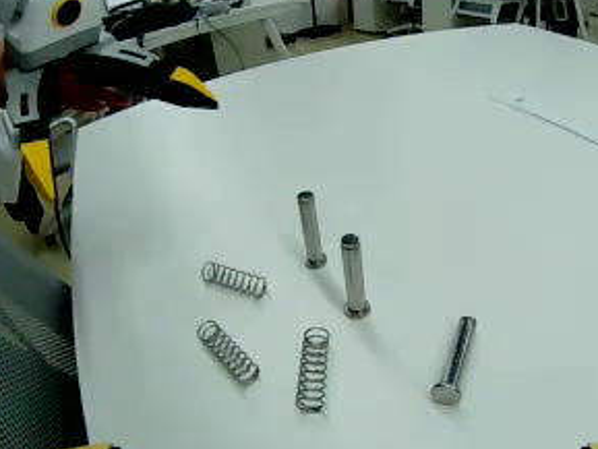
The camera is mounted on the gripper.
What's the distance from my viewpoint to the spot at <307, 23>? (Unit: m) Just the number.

4.71

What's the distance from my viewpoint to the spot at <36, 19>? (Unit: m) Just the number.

0.25

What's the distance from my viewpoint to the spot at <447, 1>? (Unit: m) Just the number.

3.36

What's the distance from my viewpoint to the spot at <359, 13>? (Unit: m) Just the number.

4.54

